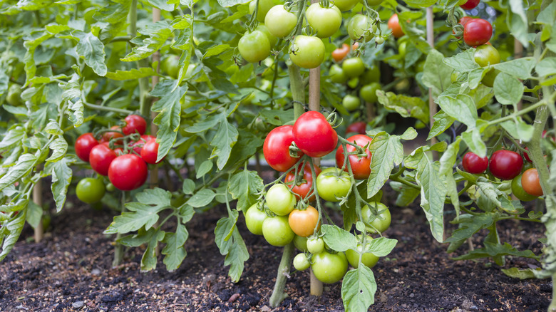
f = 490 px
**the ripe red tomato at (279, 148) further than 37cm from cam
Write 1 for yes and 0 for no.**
1

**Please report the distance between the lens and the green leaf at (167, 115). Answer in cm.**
around 79.3cm

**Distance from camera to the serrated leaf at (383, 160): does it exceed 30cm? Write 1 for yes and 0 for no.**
1

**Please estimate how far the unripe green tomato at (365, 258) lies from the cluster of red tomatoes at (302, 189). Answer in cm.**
around 13.5cm

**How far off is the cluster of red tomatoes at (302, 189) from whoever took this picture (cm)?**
around 74.2cm

